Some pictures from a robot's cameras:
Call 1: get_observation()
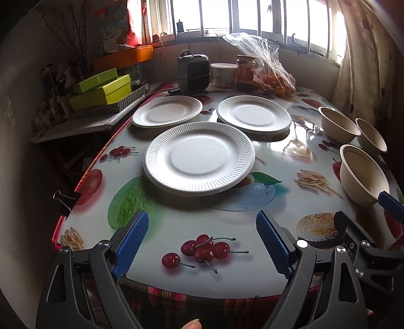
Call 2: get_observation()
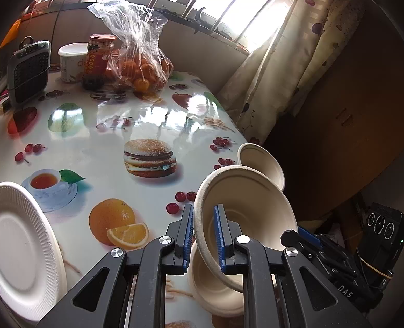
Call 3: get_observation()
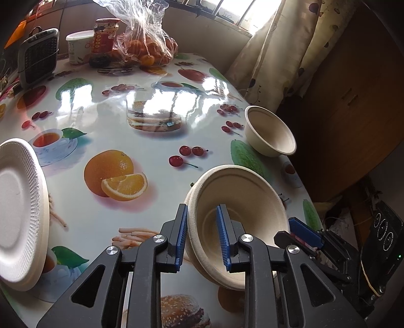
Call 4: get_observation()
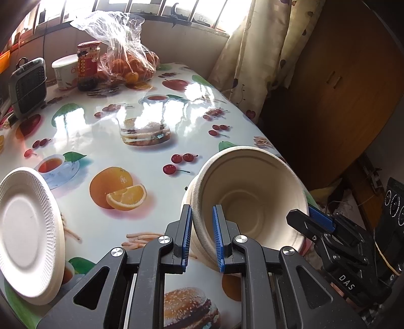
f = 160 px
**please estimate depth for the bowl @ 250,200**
About 0.183 m.

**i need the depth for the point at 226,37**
About 0.574 m.

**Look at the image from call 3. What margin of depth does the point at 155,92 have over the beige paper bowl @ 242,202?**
About 0.094 m.

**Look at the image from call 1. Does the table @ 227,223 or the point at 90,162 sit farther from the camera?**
The point at 90,162.

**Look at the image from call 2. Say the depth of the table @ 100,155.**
About 0.217 m.

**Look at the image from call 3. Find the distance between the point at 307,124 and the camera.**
About 0.768 m.

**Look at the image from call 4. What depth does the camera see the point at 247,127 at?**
About 0.381 m.

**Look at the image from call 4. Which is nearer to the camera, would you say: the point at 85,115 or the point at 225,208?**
The point at 225,208.

